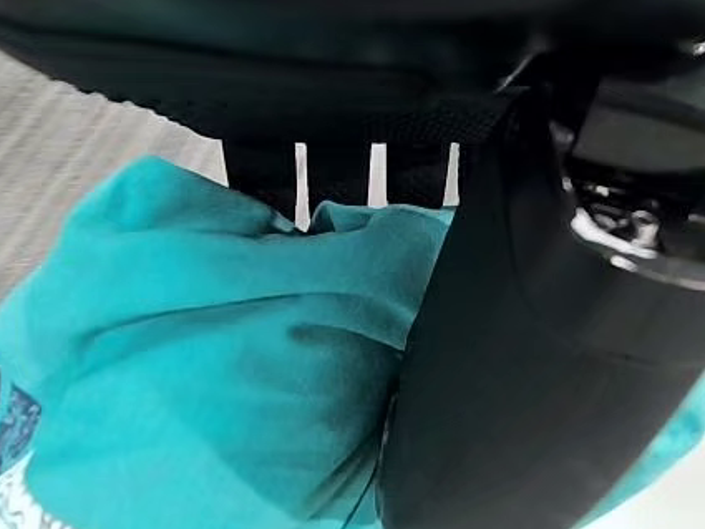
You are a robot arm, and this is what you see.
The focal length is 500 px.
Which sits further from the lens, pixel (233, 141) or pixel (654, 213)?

pixel (233, 141)

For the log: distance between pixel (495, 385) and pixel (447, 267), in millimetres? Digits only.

19

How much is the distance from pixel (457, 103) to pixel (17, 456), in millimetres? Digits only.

117

